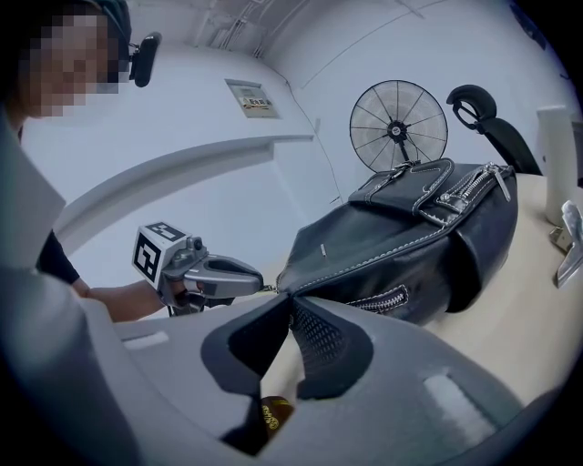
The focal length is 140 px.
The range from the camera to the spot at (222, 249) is 798 mm.
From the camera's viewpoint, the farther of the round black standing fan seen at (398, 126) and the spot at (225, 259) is the round black standing fan seen at (398, 126).
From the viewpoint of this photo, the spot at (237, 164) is 941 mm away.
